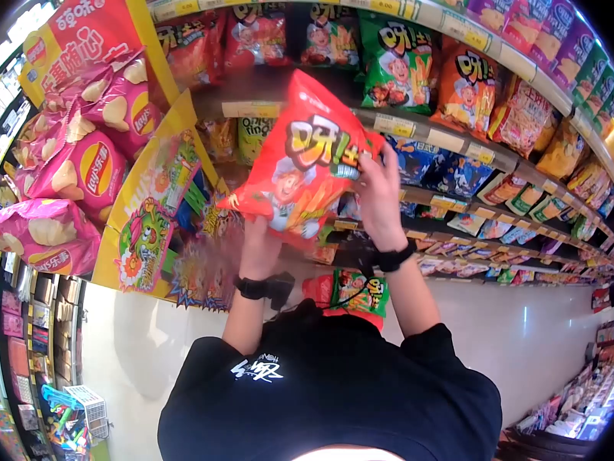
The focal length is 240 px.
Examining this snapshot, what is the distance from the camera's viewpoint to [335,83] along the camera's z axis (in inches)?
19.54

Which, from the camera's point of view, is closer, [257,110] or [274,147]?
[274,147]

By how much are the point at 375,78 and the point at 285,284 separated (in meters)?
0.40

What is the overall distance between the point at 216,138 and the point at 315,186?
414 mm

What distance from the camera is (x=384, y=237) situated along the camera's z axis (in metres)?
0.33

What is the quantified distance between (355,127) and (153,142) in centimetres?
29.3

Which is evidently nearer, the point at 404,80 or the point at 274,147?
the point at 274,147

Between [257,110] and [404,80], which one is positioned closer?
[404,80]

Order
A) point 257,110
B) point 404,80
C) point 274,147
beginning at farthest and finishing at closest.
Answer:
1. point 257,110
2. point 404,80
3. point 274,147

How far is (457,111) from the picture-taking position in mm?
362

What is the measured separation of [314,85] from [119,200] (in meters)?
0.30

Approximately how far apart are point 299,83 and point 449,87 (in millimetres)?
334

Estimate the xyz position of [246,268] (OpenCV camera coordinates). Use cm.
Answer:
(-9.7, 6.1, 37.0)

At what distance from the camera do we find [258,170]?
1.022 ft

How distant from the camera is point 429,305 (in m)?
0.34

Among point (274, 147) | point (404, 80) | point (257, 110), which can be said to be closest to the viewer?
point (274, 147)

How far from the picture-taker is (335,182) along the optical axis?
0.29 m

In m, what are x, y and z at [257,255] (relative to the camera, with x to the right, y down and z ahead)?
(-0.075, 0.038, 0.356)

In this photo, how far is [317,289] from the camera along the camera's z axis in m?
1.05

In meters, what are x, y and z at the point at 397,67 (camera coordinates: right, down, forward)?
(0.166, -0.293, 0.328)

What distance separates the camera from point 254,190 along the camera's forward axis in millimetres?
296

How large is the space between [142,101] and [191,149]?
0.550 feet

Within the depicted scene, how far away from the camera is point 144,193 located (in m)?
0.30
